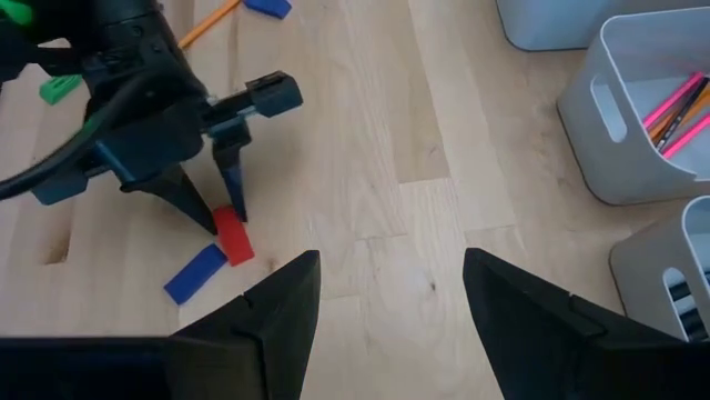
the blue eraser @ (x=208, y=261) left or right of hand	left
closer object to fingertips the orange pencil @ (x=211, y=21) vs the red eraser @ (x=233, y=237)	the red eraser
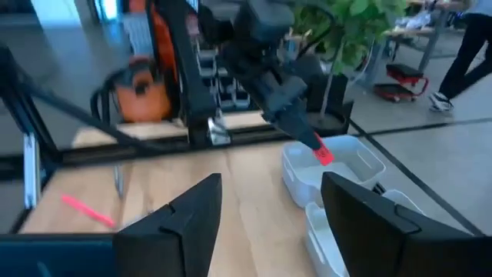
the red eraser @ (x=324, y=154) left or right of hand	right
